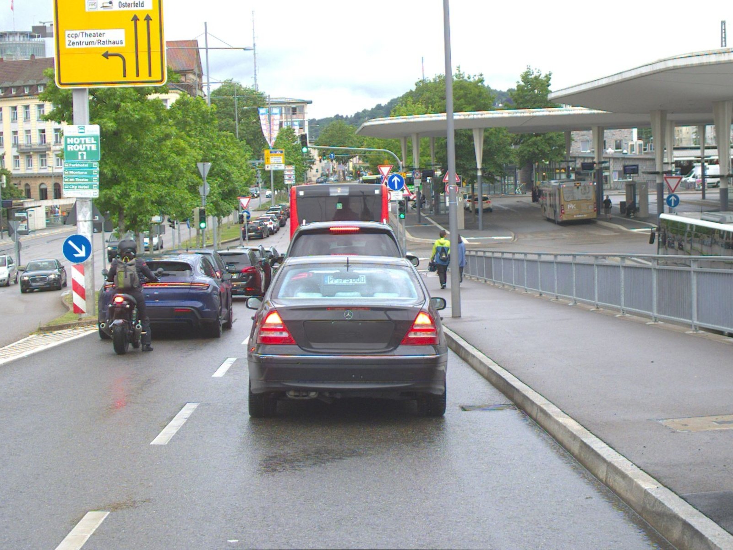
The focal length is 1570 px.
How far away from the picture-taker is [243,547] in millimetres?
7783

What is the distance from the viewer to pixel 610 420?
11.9 metres

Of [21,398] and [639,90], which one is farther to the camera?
[639,90]

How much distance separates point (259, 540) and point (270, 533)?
12 cm

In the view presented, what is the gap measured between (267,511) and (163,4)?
82.5ft

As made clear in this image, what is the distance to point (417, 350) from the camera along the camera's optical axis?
12661 mm

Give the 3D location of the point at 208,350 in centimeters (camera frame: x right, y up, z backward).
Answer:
(-221, -106, -2203)

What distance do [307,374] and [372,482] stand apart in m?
2.79

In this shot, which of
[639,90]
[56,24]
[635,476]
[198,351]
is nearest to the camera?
[635,476]

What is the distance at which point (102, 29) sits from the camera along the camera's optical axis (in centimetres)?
3269

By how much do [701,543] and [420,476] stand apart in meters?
3.05

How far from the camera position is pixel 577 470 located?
10.7m

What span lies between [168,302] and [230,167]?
47838 millimetres

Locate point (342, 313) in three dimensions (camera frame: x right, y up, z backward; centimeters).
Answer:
(-19, -31, -1263)

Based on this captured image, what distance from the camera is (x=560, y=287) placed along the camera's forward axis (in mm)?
34423

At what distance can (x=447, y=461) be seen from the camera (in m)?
11.0

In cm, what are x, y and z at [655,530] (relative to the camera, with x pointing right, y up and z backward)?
(155, -136, -843)

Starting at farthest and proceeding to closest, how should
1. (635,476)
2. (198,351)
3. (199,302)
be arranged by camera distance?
(199,302) > (198,351) > (635,476)

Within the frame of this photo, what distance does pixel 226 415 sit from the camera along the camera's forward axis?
13.7 m

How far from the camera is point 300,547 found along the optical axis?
7885mm

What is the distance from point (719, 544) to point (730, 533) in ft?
0.29

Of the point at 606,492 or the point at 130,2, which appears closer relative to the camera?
the point at 606,492

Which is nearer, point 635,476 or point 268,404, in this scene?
point 635,476
